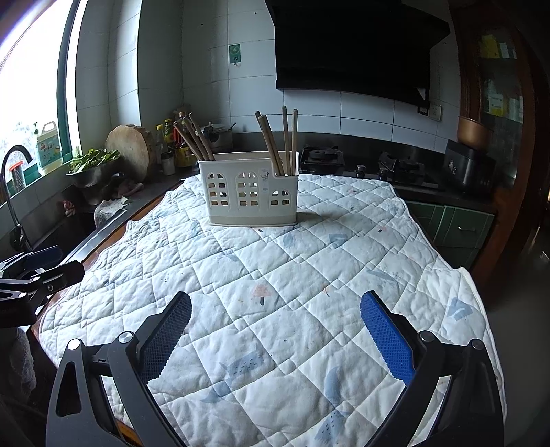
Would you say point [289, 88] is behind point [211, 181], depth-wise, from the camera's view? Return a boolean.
True
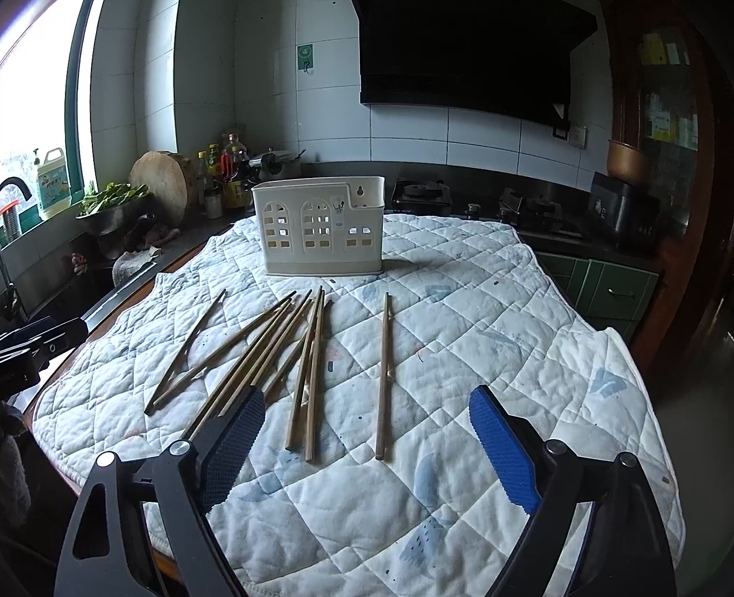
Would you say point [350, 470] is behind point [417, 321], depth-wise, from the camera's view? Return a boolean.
False
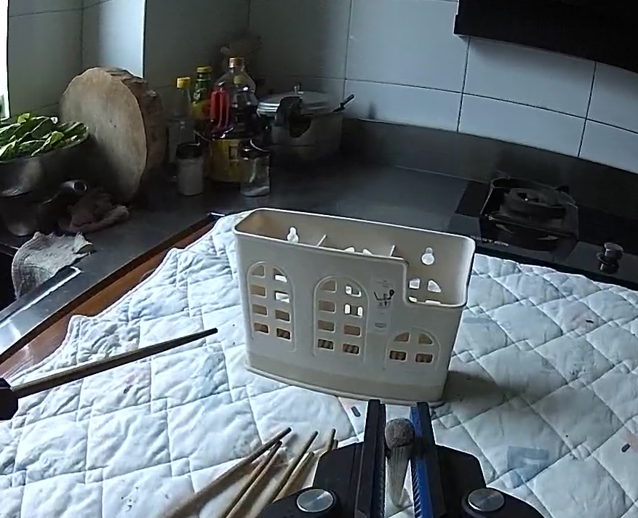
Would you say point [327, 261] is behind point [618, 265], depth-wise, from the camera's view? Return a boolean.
False
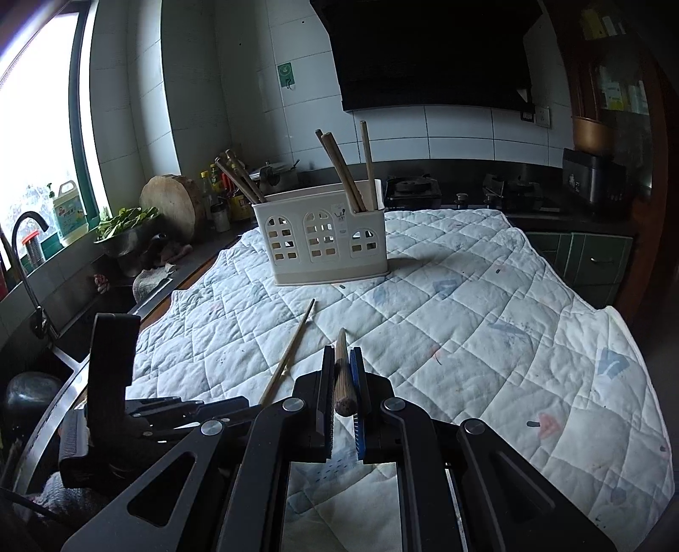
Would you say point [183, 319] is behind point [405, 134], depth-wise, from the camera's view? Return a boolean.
False
